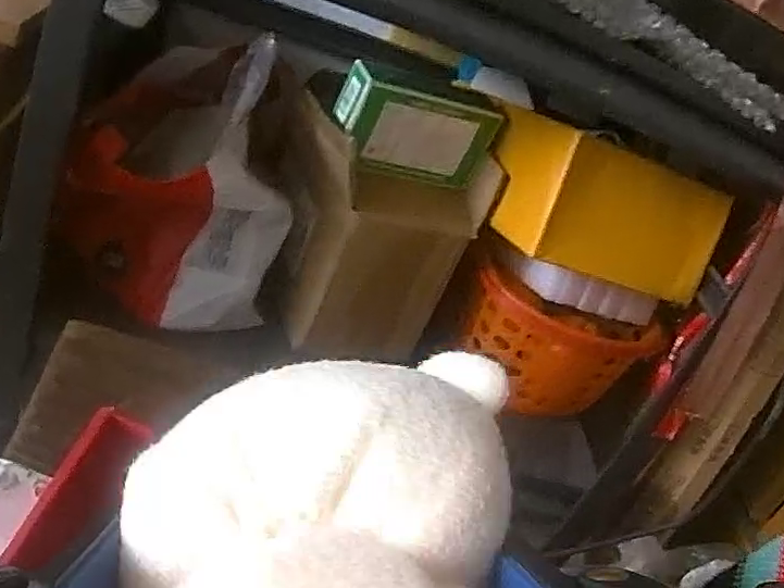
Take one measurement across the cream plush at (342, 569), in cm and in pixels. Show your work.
True span ~ 5.7 cm
Opposite edges: (120, 583), (491, 561)
Span in pixels = sqrt((491 - 120)**2 + (583 - 561)**2) = 372 px
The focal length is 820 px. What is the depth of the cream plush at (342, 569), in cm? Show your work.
Depth = focal length * true span / span in pixels = 820 * 5.7 / 372 = 12.6 cm
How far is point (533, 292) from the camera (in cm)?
76.0
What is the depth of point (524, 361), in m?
0.77
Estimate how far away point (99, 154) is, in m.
0.57
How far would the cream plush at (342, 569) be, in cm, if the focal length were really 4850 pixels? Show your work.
Depth = focal length * true span / span in pixels = 4850 * 5.7 / 372 = 74.3 cm
